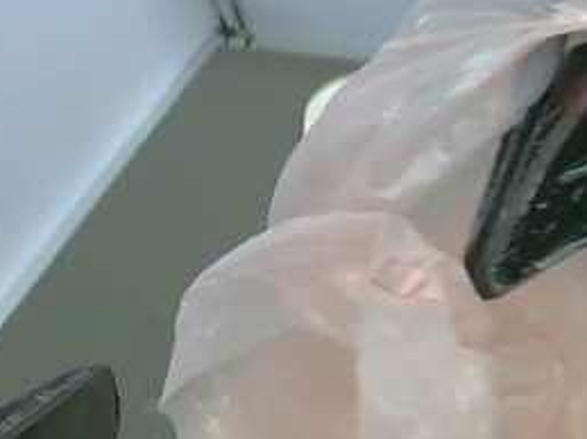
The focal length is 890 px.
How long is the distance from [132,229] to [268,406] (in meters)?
0.658

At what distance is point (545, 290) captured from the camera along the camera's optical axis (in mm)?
271

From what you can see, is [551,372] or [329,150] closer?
[329,150]

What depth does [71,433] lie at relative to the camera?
0.131 metres

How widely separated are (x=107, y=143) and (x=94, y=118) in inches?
1.32

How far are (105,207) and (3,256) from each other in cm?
10.9

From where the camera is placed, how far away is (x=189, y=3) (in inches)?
40.87

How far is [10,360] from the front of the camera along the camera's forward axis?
799mm

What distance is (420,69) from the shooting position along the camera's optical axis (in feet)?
0.748

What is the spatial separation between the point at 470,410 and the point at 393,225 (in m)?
0.049

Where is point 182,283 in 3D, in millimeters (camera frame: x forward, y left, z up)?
(810, 99, -59)

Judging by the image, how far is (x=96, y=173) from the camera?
3.103 feet

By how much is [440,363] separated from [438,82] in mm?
70

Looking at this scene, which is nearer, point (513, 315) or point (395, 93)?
point (395, 93)

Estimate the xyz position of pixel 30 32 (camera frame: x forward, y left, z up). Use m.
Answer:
(0.849, 0.242, 0.172)

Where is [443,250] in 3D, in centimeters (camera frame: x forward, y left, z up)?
(23.9, -4.1, -0.8)

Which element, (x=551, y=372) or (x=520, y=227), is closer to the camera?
(x=520, y=227)

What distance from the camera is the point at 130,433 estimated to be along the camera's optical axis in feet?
2.339

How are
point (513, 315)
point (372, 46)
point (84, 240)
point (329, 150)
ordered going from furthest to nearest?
point (372, 46) → point (84, 240) → point (513, 315) → point (329, 150)

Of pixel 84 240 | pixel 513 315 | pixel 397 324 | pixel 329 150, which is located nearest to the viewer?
pixel 397 324

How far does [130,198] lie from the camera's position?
90.6 cm

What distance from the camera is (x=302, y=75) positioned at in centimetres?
97.0

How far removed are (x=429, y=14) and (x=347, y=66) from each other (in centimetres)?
72.6
